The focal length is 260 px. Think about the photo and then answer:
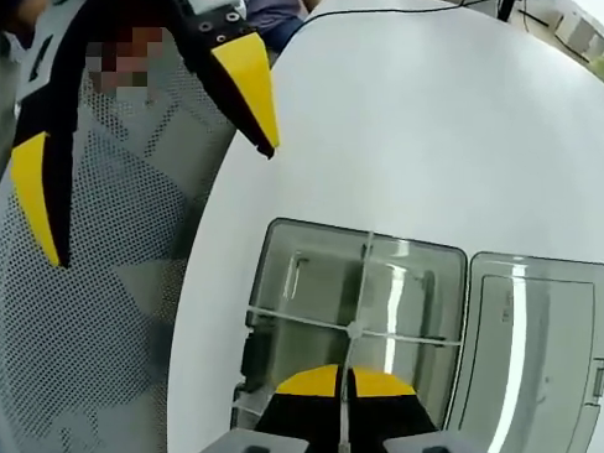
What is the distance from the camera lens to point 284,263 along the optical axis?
0.189m

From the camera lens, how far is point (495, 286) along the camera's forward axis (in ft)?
0.408

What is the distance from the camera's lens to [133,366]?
17.5 cm

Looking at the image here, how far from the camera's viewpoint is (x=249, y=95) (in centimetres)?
7.9

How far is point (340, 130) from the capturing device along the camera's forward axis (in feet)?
0.755

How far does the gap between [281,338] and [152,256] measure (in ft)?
0.444

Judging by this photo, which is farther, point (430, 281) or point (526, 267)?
point (430, 281)

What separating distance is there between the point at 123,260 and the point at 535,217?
14.73 inches

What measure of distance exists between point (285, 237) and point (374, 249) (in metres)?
0.058

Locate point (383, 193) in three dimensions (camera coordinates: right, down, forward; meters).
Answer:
(0.064, -0.027, 0.201)

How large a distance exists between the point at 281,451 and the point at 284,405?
0.023 metres

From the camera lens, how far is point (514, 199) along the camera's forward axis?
183mm

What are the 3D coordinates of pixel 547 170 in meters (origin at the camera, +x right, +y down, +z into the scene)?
(0.268, -0.073, 0.189)

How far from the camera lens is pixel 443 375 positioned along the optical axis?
117mm

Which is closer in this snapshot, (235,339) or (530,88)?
(235,339)

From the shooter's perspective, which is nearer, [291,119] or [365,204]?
[365,204]

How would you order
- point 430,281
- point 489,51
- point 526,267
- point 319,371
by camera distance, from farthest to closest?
point 489,51, point 430,281, point 526,267, point 319,371

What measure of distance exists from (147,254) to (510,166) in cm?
35.4

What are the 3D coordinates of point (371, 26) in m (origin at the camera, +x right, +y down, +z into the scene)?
(0.095, -0.320, 0.312)

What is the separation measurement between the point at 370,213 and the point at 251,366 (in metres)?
0.138

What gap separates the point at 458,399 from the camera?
10.7 centimetres

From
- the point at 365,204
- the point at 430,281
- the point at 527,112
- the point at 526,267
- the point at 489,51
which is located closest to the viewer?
the point at 526,267

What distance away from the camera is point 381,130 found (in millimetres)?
225
